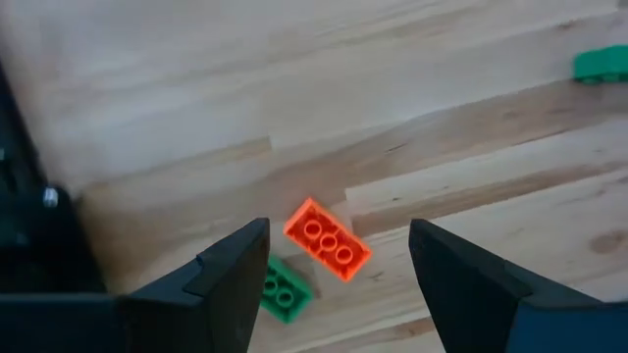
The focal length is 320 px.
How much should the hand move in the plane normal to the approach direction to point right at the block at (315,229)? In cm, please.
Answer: 1.1 cm to the left and 6.6 cm down
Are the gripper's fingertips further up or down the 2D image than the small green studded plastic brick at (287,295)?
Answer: up
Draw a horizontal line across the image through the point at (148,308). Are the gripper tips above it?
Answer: yes
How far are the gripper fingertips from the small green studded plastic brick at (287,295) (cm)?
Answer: 17.1 cm
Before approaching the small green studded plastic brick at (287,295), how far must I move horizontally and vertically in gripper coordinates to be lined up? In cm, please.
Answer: 3.4 cm to the left and 12.2 cm down
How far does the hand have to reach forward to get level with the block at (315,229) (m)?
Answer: 0.124 m
